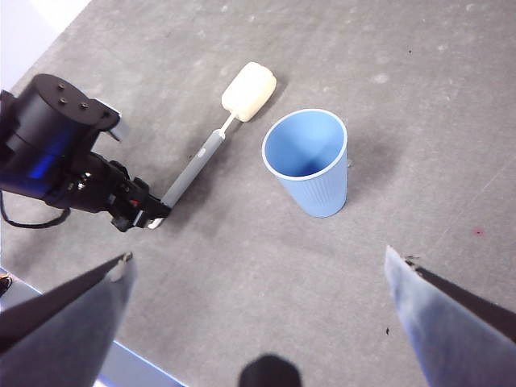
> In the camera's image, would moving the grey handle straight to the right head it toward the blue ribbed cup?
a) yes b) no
a)
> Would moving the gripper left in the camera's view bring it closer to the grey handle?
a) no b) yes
b)
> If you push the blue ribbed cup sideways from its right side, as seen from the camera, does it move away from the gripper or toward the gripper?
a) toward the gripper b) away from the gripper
a)
